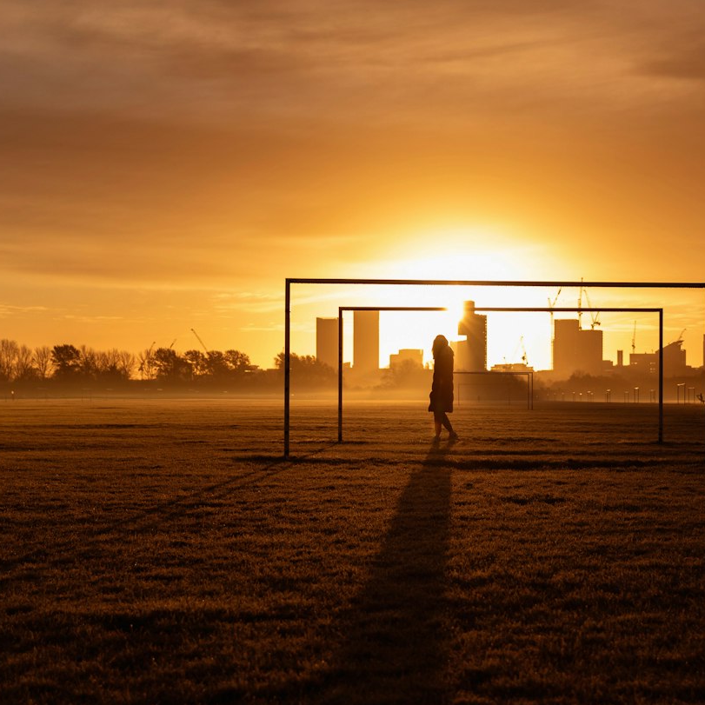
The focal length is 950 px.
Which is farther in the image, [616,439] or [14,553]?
[616,439]

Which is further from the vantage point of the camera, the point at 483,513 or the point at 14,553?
the point at 483,513

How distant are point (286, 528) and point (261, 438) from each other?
13453mm

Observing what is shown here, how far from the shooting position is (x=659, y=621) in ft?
18.1

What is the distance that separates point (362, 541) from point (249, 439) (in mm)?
14004

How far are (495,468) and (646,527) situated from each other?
588 centimetres

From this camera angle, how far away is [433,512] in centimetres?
988

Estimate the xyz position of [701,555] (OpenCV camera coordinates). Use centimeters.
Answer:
(277, 162, 751)

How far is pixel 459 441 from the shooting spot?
21.0 meters

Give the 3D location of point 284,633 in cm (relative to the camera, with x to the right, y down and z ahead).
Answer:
(-38, 156, 522)

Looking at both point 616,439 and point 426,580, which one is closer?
point 426,580

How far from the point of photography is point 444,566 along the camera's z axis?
7030mm

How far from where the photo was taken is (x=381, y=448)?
18.7 meters

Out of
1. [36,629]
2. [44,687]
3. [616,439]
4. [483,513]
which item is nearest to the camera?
[44,687]

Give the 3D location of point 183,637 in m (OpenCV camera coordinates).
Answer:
(-0.92, 1.56, 5.14)

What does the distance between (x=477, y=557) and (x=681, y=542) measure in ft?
6.48

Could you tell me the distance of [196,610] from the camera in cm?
571

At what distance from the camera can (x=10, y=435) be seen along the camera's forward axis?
2362 cm

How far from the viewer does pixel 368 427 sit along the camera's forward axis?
27130mm

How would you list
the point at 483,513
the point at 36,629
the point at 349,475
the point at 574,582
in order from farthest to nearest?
the point at 349,475, the point at 483,513, the point at 574,582, the point at 36,629

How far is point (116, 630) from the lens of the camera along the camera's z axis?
529 centimetres

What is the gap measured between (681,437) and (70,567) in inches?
718

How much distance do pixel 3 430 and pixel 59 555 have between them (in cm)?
1994
